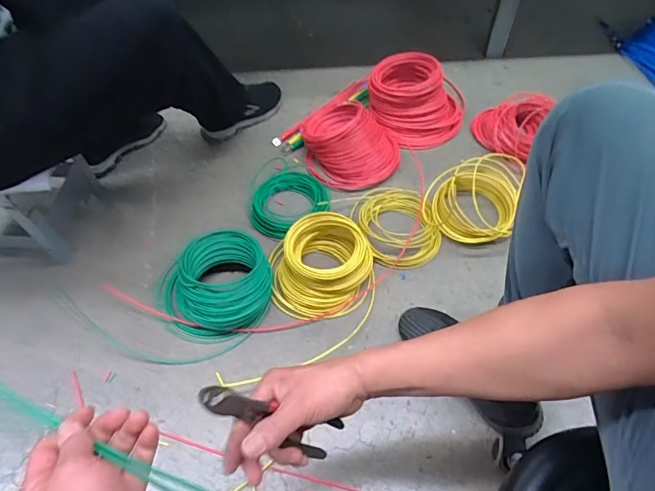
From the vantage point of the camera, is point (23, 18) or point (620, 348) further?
point (23, 18)

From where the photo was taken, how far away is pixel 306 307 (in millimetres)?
891

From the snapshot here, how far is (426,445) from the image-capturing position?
0.747 metres

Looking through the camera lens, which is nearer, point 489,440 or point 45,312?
point 489,440

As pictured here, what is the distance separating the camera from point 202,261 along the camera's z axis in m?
0.881

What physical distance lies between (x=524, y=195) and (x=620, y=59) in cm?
122.0

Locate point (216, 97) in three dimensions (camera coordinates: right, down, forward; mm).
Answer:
(-246, -329, 986)

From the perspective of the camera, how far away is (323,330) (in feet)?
2.828

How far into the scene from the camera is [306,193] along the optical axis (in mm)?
1066

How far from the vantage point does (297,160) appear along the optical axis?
1.130m

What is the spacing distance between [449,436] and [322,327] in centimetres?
29.0

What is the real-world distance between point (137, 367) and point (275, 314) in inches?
10.74

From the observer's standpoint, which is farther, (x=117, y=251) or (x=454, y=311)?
(x=117, y=251)

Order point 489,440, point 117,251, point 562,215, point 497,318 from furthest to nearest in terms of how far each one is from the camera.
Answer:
point 117,251 > point 489,440 > point 562,215 > point 497,318

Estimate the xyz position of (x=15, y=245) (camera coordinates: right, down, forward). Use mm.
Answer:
(-690, 1, 984)

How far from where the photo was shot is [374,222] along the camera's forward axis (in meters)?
0.979

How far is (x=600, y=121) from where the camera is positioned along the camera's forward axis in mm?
450

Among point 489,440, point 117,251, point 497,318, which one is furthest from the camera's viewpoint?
point 117,251

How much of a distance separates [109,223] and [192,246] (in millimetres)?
288

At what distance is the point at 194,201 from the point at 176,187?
0.064 metres

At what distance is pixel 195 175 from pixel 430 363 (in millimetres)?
862

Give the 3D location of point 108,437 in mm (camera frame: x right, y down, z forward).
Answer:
(-183, 161, 375)

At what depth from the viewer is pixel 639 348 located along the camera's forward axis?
0.363 metres
